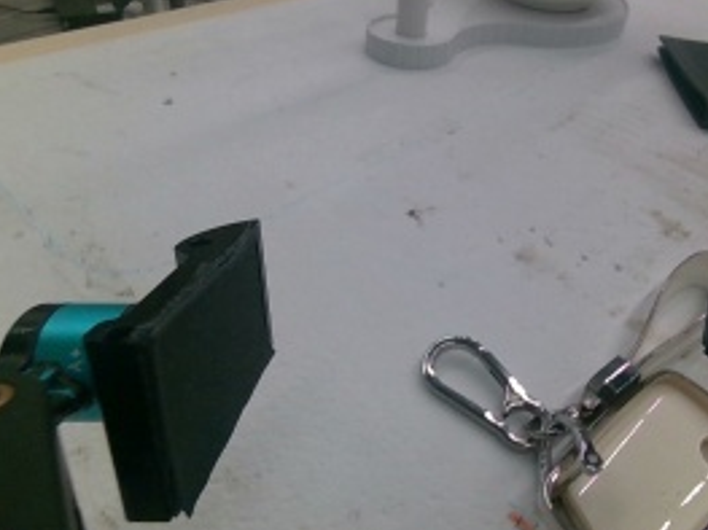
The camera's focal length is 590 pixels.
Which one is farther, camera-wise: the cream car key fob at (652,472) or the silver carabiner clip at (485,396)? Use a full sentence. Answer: Seen from the camera, of the cream car key fob at (652,472) and the silver carabiner clip at (485,396) the further one is the silver carabiner clip.
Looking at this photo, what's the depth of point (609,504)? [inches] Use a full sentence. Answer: Looking through the camera, point (609,504) is about 6 in away.
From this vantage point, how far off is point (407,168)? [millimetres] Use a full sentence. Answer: The estimated depth of point (407,168) from the camera is 280 mm.
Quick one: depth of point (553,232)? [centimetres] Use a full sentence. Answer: Point (553,232) lies at roughly 25 cm from the camera.
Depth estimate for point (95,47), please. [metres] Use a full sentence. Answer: The depth of point (95,47) is 0.37 m.
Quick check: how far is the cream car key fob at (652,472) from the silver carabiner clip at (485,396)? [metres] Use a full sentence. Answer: The distance from the cream car key fob at (652,472) to the silver carabiner clip at (485,396) is 0.05 m.
